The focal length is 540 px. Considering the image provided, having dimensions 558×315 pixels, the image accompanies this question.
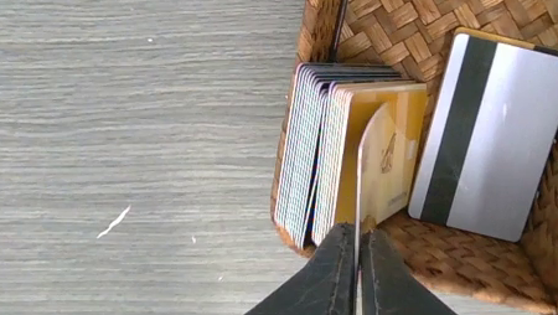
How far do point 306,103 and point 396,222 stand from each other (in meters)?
0.091

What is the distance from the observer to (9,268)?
1.013ft

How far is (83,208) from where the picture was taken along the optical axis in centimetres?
29.1

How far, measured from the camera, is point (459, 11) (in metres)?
0.228

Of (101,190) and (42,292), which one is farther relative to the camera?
(42,292)

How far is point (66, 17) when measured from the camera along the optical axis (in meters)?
0.270

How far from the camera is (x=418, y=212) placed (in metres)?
0.241

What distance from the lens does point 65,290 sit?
12.01 inches

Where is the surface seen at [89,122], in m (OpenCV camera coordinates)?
(-0.090, -0.017, 0.280)

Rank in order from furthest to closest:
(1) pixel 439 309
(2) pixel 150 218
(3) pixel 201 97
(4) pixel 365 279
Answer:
1. (2) pixel 150 218
2. (3) pixel 201 97
3. (4) pixel 365 279
4. (1) pixel 439 309

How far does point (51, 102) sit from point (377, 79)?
0.547 feet

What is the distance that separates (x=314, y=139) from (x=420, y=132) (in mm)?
86

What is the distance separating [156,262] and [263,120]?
95 mm

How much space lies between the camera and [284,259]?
0.274 metres

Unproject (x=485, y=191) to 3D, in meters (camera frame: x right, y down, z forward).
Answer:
(0.094, 0.015, 0.234)

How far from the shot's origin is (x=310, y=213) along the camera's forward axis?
0.556 feet

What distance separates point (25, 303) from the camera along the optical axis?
31.2cm

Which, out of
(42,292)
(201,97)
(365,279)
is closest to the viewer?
(365,279)

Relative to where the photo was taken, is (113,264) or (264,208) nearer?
(264,208)

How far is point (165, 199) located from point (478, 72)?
0.163 metres

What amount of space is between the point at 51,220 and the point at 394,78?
19.2 centimetres

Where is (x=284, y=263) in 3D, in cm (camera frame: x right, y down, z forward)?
(0.4, 5.4, 27.4)

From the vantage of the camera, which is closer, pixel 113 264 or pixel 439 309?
pixel 439 309
